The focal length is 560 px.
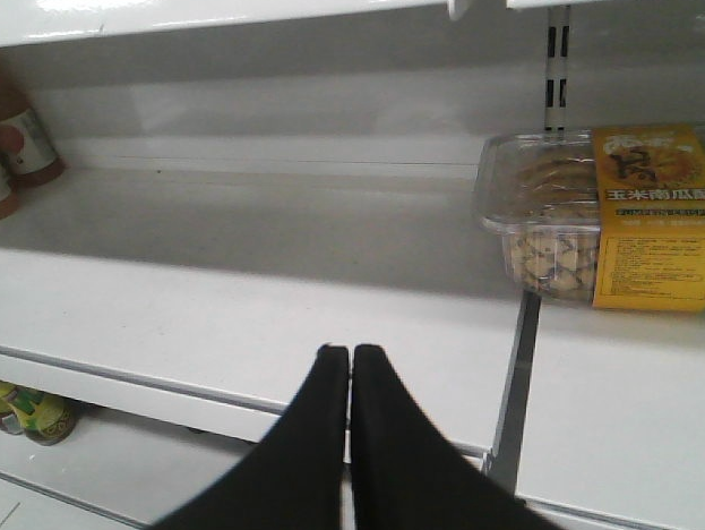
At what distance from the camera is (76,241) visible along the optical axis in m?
0.677

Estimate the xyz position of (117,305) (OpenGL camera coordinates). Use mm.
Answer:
(-233, -40, -559)

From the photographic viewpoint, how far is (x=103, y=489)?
0.755 metres

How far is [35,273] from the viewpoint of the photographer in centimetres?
63.6

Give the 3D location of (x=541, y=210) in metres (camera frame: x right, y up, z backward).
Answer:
(0.136, 0.040, -0.404)

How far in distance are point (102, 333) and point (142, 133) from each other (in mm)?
362

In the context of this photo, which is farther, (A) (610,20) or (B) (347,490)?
(A) (610,20)

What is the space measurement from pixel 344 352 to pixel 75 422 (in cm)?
86.9

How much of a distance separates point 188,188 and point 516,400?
1.688 feet

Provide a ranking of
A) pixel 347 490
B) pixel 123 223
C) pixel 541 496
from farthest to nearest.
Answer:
pixel 123 223, pixel 541 496, pixel 347 490

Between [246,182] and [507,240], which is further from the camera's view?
[246,182]

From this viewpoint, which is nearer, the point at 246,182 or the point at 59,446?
the point at 246,182

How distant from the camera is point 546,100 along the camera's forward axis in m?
0.552

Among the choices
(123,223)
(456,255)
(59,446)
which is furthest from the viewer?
(59,446)

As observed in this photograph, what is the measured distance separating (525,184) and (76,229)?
54.7 centimetres

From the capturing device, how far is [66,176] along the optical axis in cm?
83.8

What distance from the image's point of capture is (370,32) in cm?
57.6

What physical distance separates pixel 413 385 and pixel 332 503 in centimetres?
35.4

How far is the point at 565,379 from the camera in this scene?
1.271ft

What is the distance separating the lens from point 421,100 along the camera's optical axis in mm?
602

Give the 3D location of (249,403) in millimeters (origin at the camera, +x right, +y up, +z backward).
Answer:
(-79, -107, -437)

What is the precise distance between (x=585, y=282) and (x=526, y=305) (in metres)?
0.055

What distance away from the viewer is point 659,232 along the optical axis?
1.181 ft
